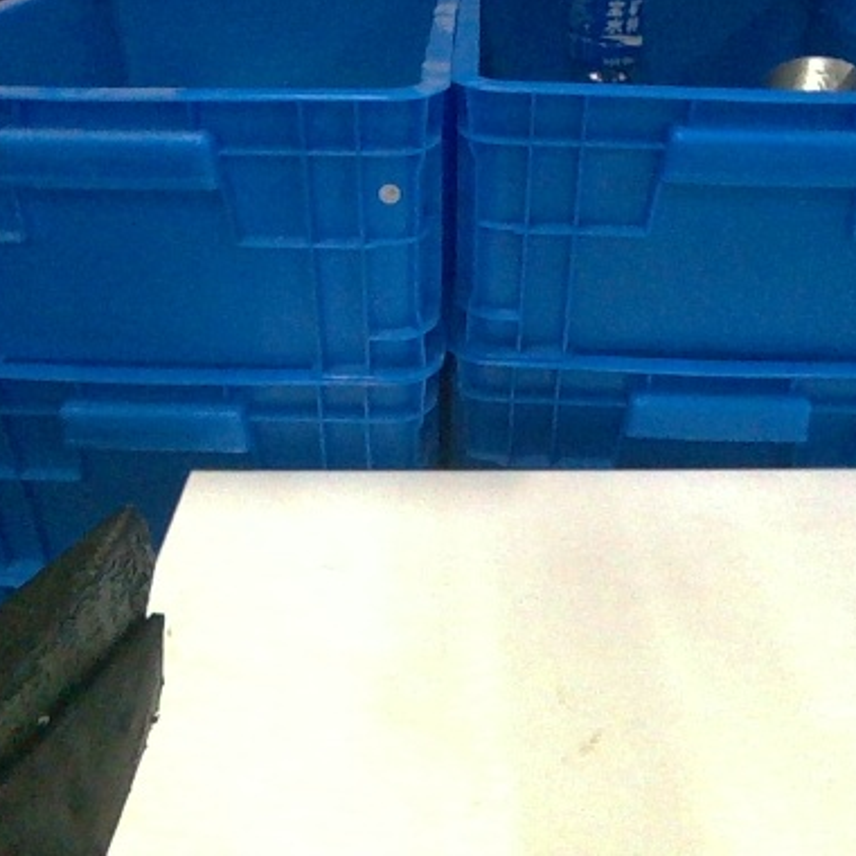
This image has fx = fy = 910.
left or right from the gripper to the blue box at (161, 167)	left
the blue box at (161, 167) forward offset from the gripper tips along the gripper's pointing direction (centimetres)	32
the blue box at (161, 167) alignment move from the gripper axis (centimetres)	14 left, 8 down
